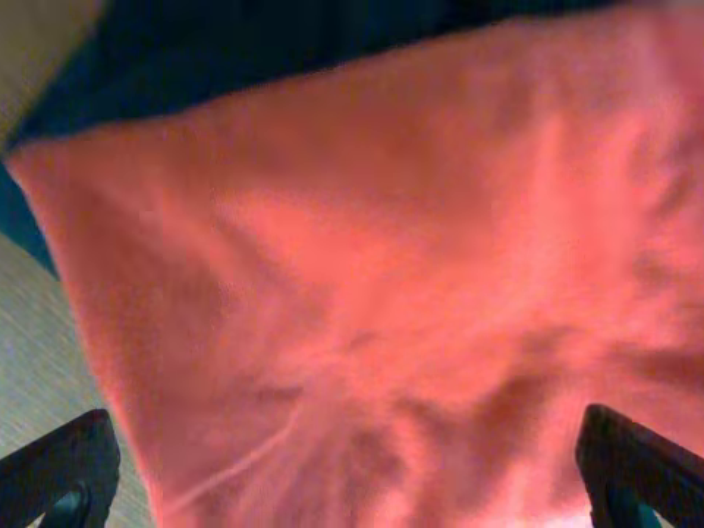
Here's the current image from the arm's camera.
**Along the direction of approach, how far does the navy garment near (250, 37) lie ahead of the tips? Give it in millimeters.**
Looks like 161 millimeters.

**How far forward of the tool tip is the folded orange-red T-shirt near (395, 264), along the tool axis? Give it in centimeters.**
Looks like 11.8 centimeters.

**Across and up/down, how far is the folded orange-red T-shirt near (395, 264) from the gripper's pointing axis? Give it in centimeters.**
Move 2.0 centimeters to the right and 2.0 centimeters down.

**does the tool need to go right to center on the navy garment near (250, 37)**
no

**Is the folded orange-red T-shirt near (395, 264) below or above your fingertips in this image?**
The folded orange-red T-shirt near (395, 264) appears above the fingertips in the image.

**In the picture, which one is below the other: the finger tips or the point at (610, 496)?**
In the picture, the point at (610, 496) is below the finger tips.

